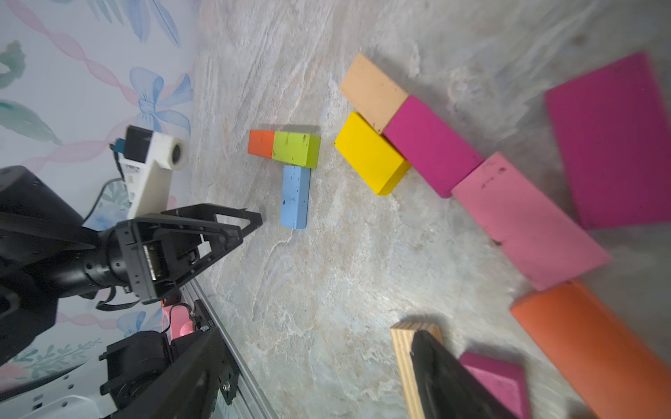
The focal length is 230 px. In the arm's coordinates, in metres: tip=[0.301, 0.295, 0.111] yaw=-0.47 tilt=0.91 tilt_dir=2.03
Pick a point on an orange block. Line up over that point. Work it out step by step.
Orange block: pixel (571, 339)
Where the gripper would land: (424, 291)
Gap right in the image ≈ 0.070 m
Gap up in the image ≈ -0.001 m
Image right, in the arm's axes = (cos(yaw), sin(yaw)) = (cos(-0.47), sin(-0.47)) = (0.892, -0.453)
Image up, in the arm's axes = (-sin(yaw), cos(yaw)) = (0.453, 0.892)
Move = gap right × image right + gap up × image up = 0.070 × (0.892, -0.453) + (-0.001) × (0.453, 0.892) = (0.062, -0.033) m
New position = tip + move = (0.301, 0.295) + (0.062, -0.033) = (0.363, 0.262) m
Distance to move = √(0.062² + (-0.033)²) = 0.070 m
Lined up already (within 0.02 m)? 0.070 ≥ 0.02, so no
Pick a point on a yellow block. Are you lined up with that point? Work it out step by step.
Yellow block: pixel (371, 154)
Where the gripper would land: (424, 291)
Gap right in the image ≈ -0.032 m
Gap up in the image ≈ 0.091 m
Image right, in the arm's axes = (cos(yaw), sin(yaw)) = (cos(-0.47), sin(-0.47)) = (0.892, -0.453)
Image up, in the arm's axes = (-sin(yaw), cos(yaw)) = (0.453, 0.892)
Move = gap right × image right + gap up × image up = -0.032 × (0.892, -0.453) + 0.091 × (0.453, 0.892) = (0.013, 0.096) m
New position = tip + move = (0.301, 0.295) + (0.013, 0.096) = (0.314, 0.391) m
Distance to move = √(0.013² + 0.096²) = 0.097 m
Lined up (within 0.02 m)? 0.097 ≥ 0.02, so no
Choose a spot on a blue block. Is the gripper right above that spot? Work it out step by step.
Blue block: pixel (297, 175)
Where the gripper would land: (424, 291)
Gap right in the image ≈ -0.119 m
Gap up in the image ≈ 0.086 m
Image right, in the arm's axes = (cos(yaw), sin(yaw)) = (cos(-0.47), sin(-0.47)) = (0.892, -0.453)
Image up, in the arm's axes = (-sin(yaw), cos(yaw)) = (0.453, 0.892)
Move = gap right × image right + gap up × image up = -0.119 × (0.892, -0.453) + 0.086 × (0.453, 0.892) = (-0.067, 0.131) m
New position = tip + move = (0.301, 0.295) + (-0.067, 0.131) = (0.234, 0.426) m
Distance to move = √((-0.067)² + 0.131²) = 0.147 m
Lined up (within 0.02 m)? 0.147 ≥ 0.02, so no
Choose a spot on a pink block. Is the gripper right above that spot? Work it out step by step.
Pink block: pixel (434, 149)
Where the gripper would land: (424, 291)
Gap right in the image ≈ 0.014 m
Gap up in the image ≈ 0.087 m
Image right, in the arm's axes = (cos(yaw), sin(yaw)) = (cos(-0.47), sin(-0.47)) = (0.892, -0.453)
Image up, in the arm's axes = (-sin(yaw), cos(yaw)) = (0.453, 0.892)
Move = gap right × image right + gap up × image up = 0.014 × (0.892, -0.453) + 0.087 × (0.453, 0.892) = (0.052, 0.071) m
New position = tip + move = (0.301, 0.295) + (0.052, 0.071) = (0.353, 0.366) m
Distance to move = √(0.052² + 0.071²) = 0.088 m
Lined up (within 0.02 m)? 0.088 ≥ 0.02, so no
